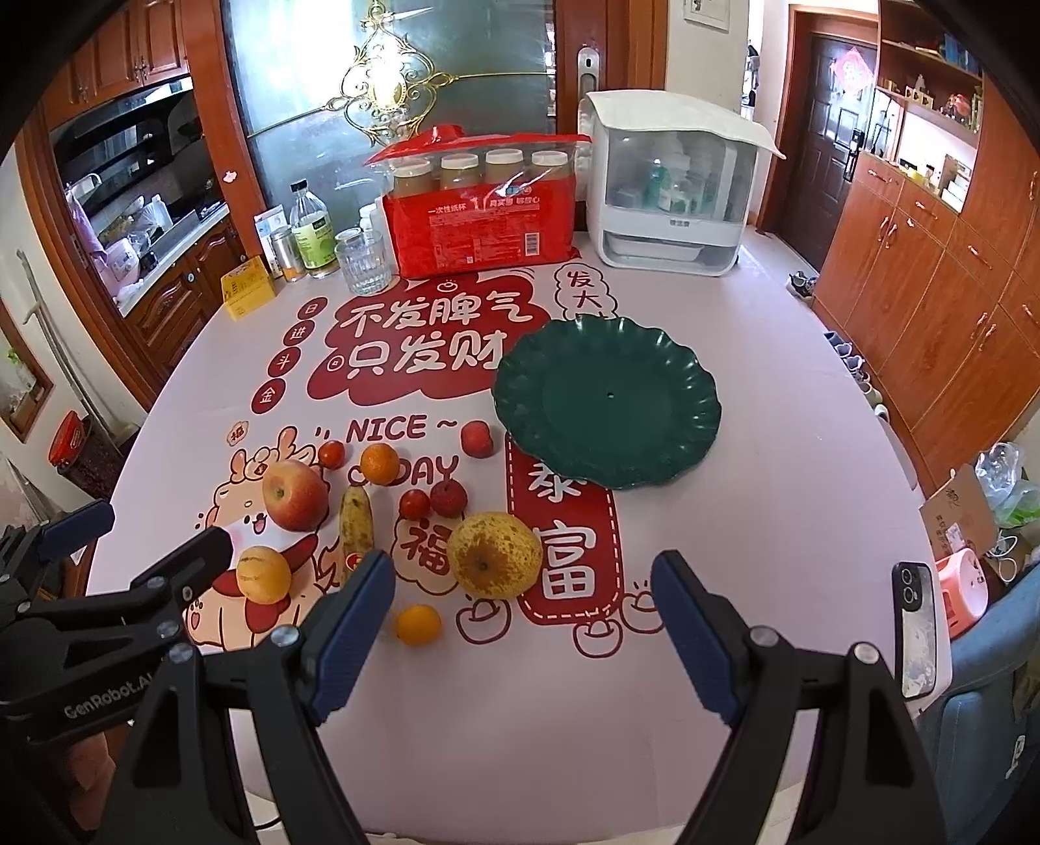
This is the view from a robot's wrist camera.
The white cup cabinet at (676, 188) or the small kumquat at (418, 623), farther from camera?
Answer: It's the white cup cabinet.
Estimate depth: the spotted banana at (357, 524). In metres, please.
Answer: Roughly 0.305 m from the viewpoint.
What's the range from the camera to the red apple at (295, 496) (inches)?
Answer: The red apple at (295, 496) sits about 12.0 in away.
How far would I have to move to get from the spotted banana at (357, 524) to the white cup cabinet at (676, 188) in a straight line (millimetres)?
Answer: That's roughly 600 mm.
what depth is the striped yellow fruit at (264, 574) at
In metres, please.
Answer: The camera is 0.268 m from the striped yellow fruit at (264, 574).
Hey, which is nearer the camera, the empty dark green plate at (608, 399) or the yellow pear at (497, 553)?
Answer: The closer one is the yellow pear.
